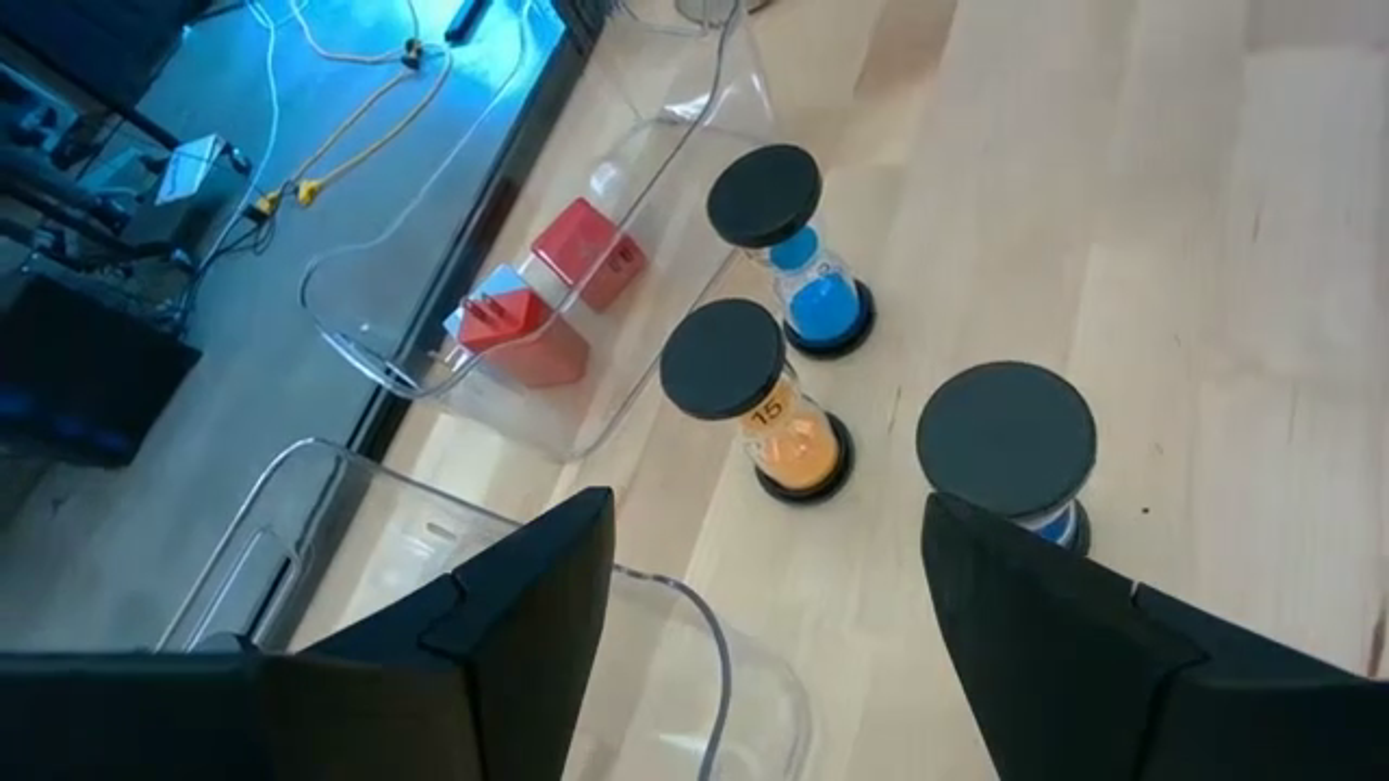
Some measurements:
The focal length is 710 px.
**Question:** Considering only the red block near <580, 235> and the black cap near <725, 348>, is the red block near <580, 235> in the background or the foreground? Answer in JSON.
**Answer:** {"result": "the background"}

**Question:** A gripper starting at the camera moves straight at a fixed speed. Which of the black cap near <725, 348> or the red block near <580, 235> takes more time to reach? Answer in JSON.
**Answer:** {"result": "the red block"}

